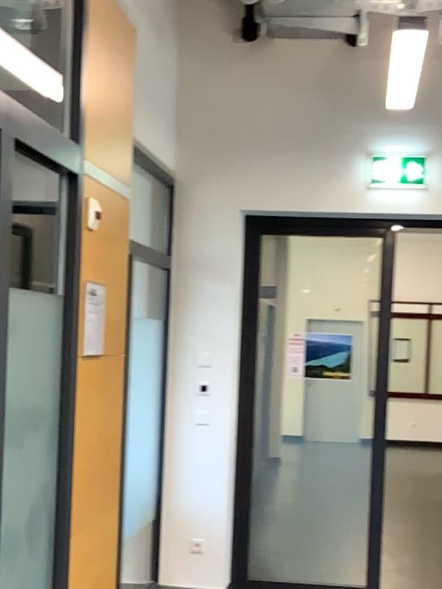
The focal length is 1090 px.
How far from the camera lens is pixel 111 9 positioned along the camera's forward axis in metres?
3.21

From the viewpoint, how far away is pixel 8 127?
7.82 feet

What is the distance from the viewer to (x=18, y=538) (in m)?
2.66

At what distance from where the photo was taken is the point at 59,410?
2825 millimetres

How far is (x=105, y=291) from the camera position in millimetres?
3160
